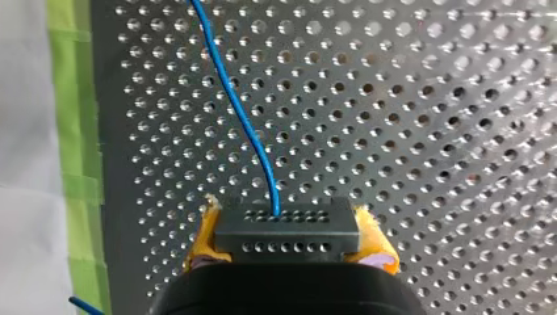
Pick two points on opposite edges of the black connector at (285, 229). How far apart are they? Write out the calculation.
Physical size ≈ 4.1 cm
Edge pixels: (214, 229), (356, 229)
Size in the image = 356 − 214 = 142 px
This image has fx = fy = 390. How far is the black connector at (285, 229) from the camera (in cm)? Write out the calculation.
Depth = focal length × physical size / size in the image = 390 × 4.1 / 142 = 11.3 cm
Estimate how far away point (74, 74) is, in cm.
33.3
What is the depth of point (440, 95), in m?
0.271
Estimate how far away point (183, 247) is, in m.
0.368
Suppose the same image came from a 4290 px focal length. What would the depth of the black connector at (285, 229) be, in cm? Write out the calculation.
Depth = focal length × physical size / size in the image = 4290 × 4.1 / 142 = 123.9 cm
